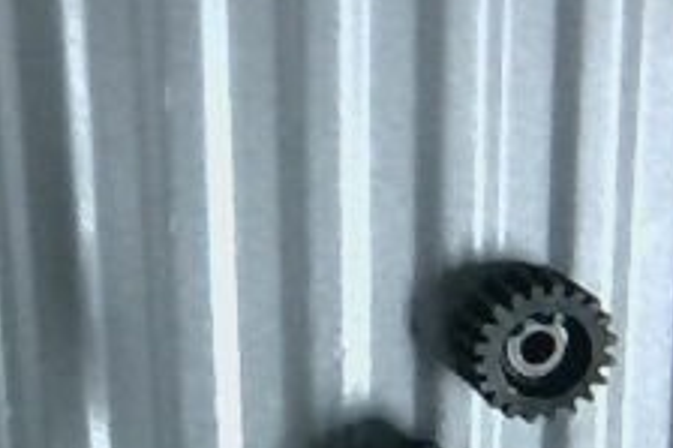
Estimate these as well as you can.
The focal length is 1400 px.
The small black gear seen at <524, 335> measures 2.4 centimeters across.
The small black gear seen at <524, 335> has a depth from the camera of 20.7 centimeters.
